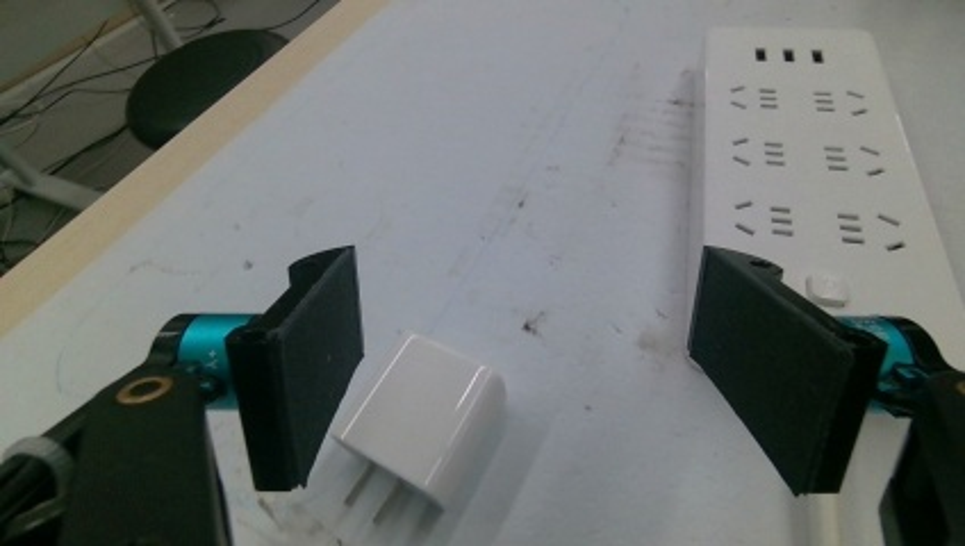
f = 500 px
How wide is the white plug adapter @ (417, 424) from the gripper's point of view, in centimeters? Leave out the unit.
4.4
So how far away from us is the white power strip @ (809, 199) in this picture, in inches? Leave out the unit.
8.2
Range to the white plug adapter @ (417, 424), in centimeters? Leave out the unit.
17.4
